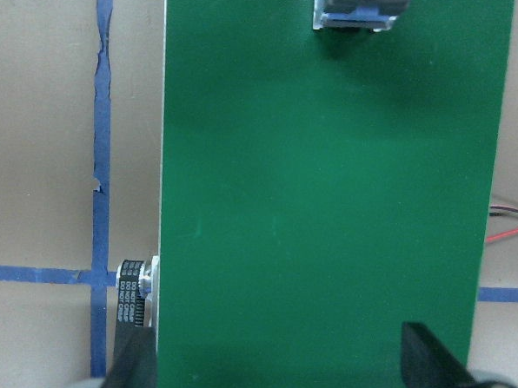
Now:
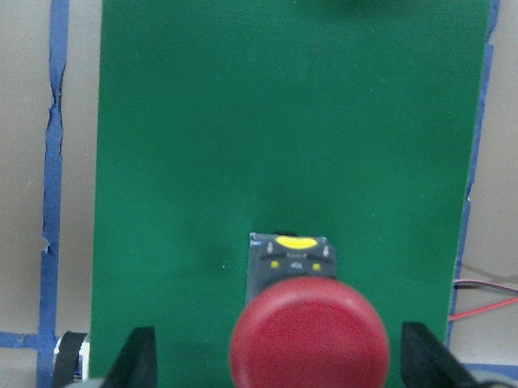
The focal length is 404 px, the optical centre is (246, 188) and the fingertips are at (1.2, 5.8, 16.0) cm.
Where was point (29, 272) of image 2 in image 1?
[82, 211]
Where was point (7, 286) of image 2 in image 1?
[61, 224]
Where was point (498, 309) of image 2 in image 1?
out of view
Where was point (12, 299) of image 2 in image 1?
[66, 238]
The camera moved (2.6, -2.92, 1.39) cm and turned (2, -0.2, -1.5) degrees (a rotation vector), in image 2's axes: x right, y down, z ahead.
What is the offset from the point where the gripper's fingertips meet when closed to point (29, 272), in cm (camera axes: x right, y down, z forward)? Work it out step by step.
Match in image 1: (82, 211)
Lens distortion: small
Without the rotation = (82, 211) rotated by (-2, 0.2, 1.5) degrees = (83, 221)
Shift in x = 83 - 29 = 54 px
Pixels from centre = 83 - 246 = -163 px
Depth = (focal length × move right - pixels from centre × move ahead) / shift = (404 × 2.6 - (-163) × 1.39) / 54 = (1050.4 - (-226.57)) / 54 = 1276.97 / 54 = 23.6 cm
Right of the camera = (x - centre x) × depth / focal length = (29 - 246) × 23.6 / 404 = -12.7 cm
Down from the camera = (y - centre y) × depth / focal length = (272 - 188) × 23.6 / 404 = 4.9 cm
Offset = (right, down, depth) - fingertips = (-12.7, 4.9, 23.6) - (1.2, 5.8, 16.0) = (-13.9, -0.9, 7.6) cm
Would closing now pinch that exact spot? no
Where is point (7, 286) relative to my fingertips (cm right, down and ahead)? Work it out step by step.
Match in image 1: (61, 224)
Lens distortion: small
Without the rotation = (61, 224) rotated by (-2, 0.2, 1.5) degrees = (61, 233)
Shift in x = 61 - 7 = 54 px
Pixels from centre = 61 - 246 = -185 px
Depth = (focal length × move right - pixels from centre × move ahead) / shift = (404 × 2.6 - (-185) × 1.39) / 54 = (1050.4 - (-257.15)) / 54 = 1307.55 / 54 = 24.2 cm
Right of the camera = (x - centre x) × depth / focal length = (7 - 246) × 24.2 / 404 = -14.3 cm
Down from the camera = (y - centre y) × depth / focal length = (286 - 188) × 24.2 / 404 = 5.9 cm
Offset = (right, down, depth) - fingertips = (-14.3, 5.9, 24.2) - (1.2, 5.8, 16.0) = (-15.5, 0.1, 8.2) cm
Would closing now pinch that exact spot? no
